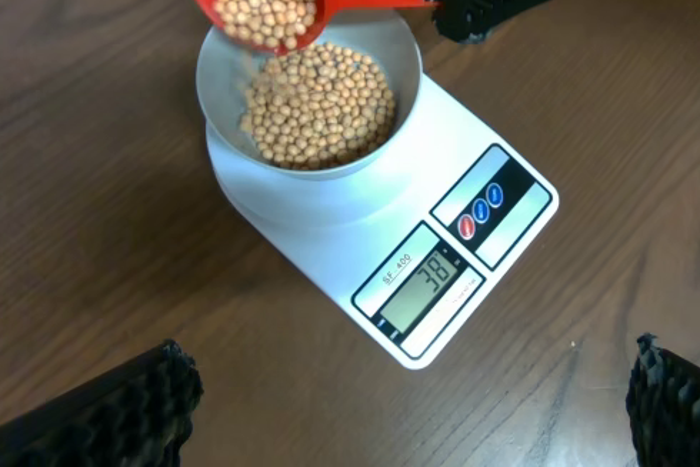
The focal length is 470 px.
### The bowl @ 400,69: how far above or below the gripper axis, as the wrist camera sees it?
2.5 centimeters up

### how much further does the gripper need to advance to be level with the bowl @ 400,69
21.8 centimeters

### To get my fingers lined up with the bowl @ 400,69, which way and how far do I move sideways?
0.8 centimeters left

